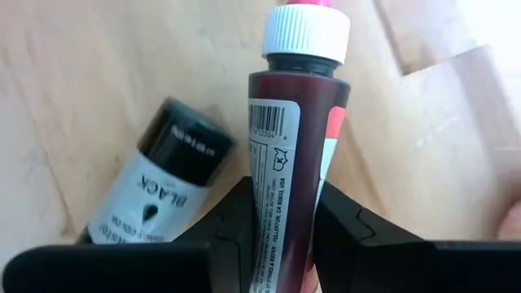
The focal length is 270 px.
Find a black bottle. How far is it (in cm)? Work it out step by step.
Pixel: (159, 191)
Endpoints: (127, 165), (198, 209)
Size in the image = √((198 - 127)² + (209 - 165)²) = 84 px
Real size ≈ 3.3 cm
Depth = focal length × real size / size in the image = 270 × 3.3 / 84 = 10.6 cm
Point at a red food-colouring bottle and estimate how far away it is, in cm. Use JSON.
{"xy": [290, 146], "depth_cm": 7.8}
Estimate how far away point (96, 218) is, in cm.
10.5
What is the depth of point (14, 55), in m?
0.131
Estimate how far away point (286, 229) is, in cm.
8.3
